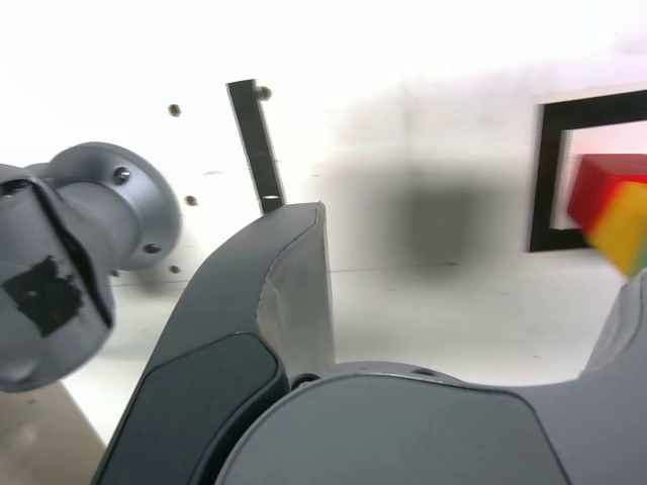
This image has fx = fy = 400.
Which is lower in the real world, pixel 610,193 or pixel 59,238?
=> Pixel 610,193
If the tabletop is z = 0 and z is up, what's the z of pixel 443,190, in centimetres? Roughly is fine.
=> Around 0 centimetres
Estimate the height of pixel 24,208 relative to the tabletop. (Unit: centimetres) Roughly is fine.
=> Around 10 centimetres
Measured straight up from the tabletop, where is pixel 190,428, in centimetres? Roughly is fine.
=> Around 23 centimetres
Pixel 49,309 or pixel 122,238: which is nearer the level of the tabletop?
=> Pixel 122,238
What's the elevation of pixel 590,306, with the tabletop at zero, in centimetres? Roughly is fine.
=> Around 0 centimetres
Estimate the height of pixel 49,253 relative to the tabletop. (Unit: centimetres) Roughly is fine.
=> Around 10 centimetres
